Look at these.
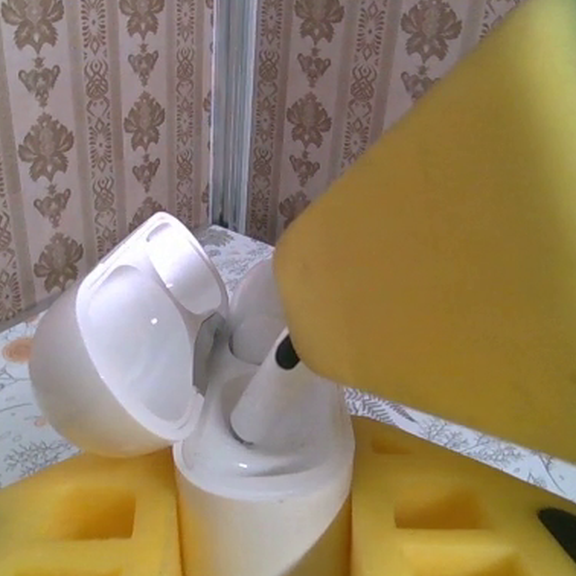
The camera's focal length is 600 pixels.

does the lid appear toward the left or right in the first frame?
left
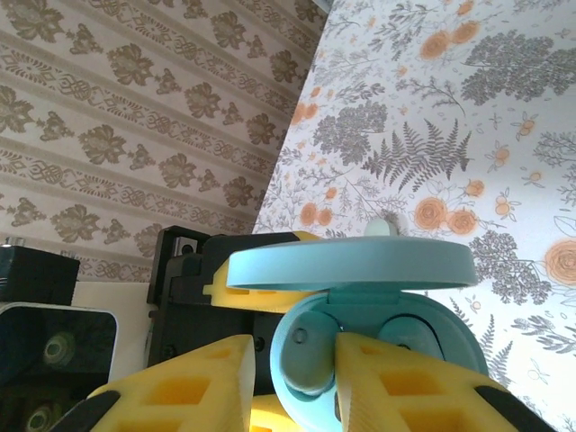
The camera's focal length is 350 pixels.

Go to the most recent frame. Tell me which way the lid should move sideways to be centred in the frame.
left
